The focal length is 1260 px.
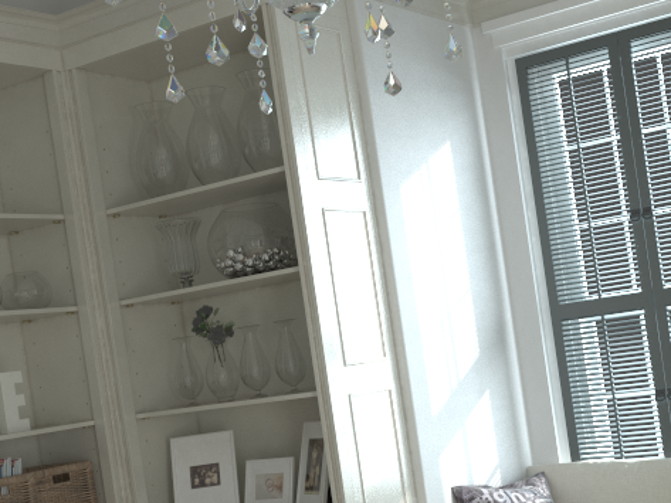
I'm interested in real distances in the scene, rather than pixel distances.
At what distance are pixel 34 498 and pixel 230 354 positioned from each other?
0.82 metres

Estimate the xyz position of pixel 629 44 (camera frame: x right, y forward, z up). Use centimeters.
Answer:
(108, 460, 76)

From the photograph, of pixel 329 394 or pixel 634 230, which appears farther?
pixel 634 230

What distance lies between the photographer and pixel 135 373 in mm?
4612

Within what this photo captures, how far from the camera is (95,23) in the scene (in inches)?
179

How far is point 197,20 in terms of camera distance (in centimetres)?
427

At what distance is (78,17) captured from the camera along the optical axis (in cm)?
458

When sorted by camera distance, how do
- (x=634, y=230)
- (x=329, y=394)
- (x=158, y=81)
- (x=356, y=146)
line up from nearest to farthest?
(x=329, y=394) → (x=356, y=146) → (x=634, y=230) → (x=158, y=81)

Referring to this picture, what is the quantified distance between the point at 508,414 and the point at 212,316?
3.88ft

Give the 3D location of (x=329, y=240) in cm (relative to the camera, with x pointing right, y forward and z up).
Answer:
(-2, 410, 4)

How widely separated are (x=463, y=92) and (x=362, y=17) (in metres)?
0.65

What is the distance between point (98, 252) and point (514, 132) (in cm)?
164

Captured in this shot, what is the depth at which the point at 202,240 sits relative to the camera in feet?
15.7

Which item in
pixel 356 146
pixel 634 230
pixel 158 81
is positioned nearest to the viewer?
pixel 356 146

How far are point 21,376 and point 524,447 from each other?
1.90m

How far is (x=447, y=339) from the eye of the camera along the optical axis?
177 inches

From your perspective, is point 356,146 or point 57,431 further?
point 57,431

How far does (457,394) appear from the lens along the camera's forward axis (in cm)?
450

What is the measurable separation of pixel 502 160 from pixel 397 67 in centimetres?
67

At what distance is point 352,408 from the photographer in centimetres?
404

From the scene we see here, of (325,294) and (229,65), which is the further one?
(229,65)

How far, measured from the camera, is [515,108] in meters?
4.95

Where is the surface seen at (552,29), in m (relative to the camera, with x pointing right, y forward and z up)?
(0.83, 4.81, 0.84)
